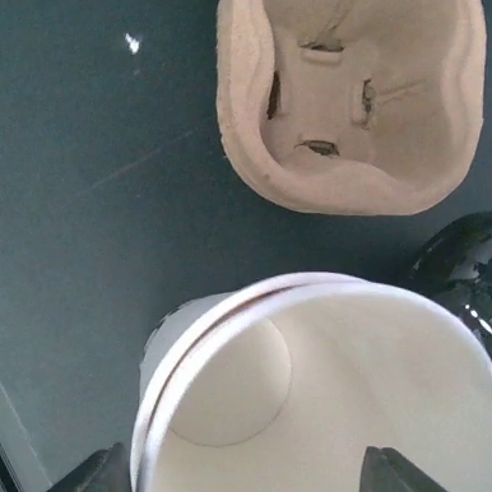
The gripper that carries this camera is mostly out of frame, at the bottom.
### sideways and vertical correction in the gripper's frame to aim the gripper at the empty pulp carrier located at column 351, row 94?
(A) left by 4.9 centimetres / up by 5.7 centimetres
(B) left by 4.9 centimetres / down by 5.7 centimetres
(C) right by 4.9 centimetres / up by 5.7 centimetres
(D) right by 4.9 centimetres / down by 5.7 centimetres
C

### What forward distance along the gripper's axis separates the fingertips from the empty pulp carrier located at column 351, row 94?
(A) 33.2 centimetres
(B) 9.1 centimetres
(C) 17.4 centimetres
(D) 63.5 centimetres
C

